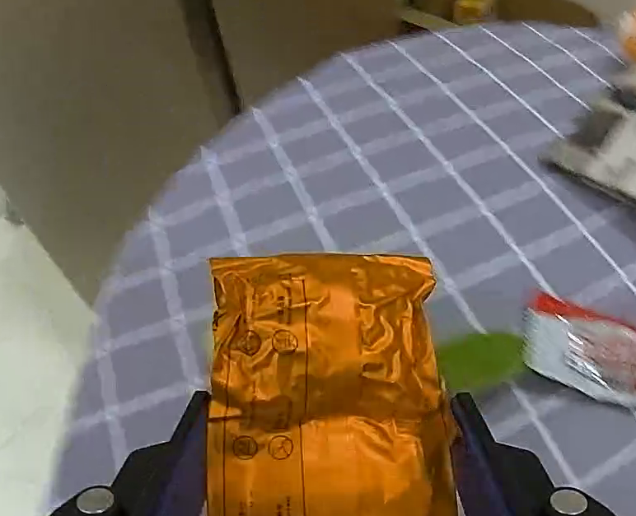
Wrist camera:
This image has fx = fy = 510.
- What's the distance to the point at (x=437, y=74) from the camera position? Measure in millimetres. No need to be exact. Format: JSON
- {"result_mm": 321}
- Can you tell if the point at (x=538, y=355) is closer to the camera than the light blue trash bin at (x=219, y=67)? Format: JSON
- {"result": null}
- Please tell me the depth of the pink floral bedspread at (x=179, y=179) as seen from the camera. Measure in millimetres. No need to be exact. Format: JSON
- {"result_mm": null}
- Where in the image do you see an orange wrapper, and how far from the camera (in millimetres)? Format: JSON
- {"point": [332, 453], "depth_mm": 108}
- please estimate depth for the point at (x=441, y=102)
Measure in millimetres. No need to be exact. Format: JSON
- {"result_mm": 301}
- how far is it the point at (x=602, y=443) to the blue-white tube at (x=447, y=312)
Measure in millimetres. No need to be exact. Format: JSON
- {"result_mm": null}
